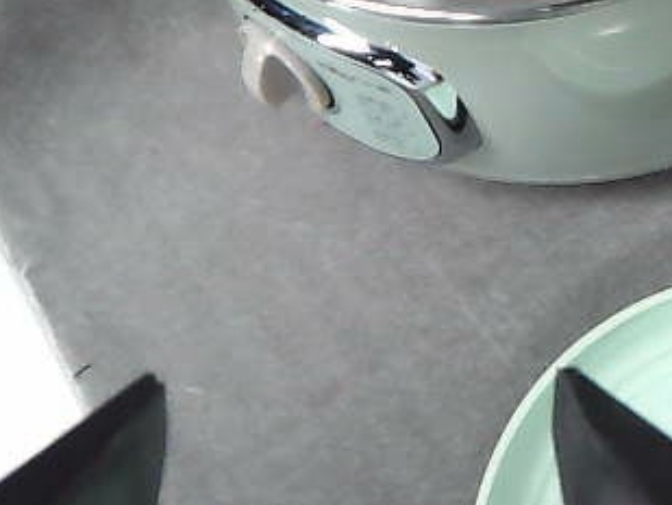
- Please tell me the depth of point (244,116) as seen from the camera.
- Approximately 41.8 centimeters
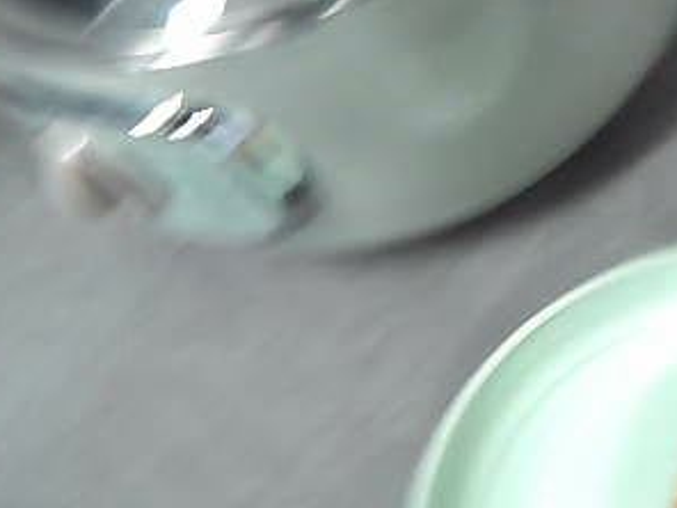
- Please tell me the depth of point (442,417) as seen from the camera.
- Approximately 34.1 centimeters
